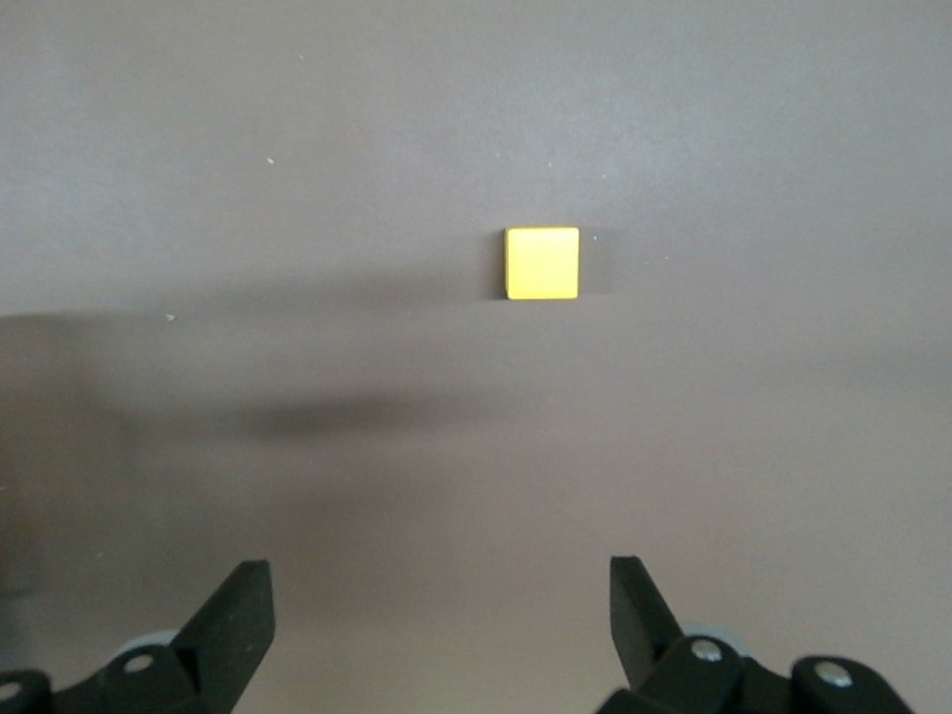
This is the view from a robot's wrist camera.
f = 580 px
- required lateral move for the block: Right.
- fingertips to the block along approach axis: 25.9 centimetres.
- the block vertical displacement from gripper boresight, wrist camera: 10.6 centimetres up.
